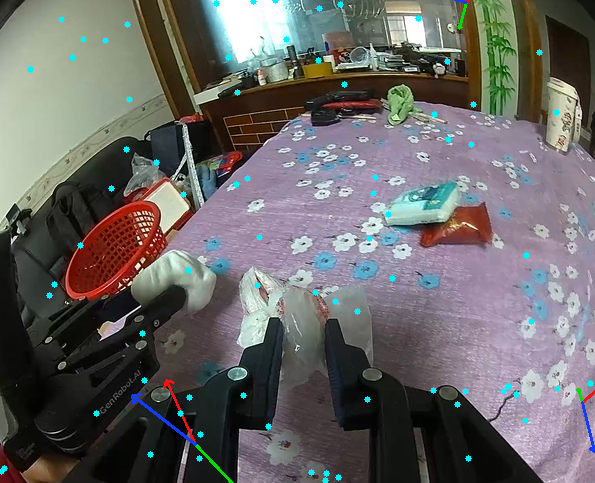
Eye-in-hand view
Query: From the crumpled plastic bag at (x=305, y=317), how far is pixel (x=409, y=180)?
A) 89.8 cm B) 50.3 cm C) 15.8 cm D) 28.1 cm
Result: D) 28.1 cm
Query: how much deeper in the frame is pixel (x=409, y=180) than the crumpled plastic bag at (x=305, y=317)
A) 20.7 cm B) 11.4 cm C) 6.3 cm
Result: A) 20.7 cm
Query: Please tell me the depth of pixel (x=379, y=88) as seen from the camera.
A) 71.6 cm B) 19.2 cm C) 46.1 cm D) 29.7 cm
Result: A) 71.6 cm
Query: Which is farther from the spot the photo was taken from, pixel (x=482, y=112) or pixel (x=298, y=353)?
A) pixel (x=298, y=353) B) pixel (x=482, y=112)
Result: B) pixel (x=482, y=112)
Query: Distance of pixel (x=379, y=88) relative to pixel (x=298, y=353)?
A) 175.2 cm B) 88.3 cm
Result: B) 88.3 cm
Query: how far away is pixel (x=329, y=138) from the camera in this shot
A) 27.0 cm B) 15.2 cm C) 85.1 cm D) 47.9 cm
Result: D) 47.9 cm
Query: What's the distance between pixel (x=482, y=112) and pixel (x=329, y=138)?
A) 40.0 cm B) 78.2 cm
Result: B) 78.2 cm
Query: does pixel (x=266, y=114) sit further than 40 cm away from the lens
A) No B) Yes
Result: B) Yes
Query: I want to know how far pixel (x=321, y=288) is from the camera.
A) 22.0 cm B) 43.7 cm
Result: A) 22.0 cm
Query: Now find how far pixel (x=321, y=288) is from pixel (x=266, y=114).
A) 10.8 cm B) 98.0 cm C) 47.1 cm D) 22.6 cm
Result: B) 98.0 cm
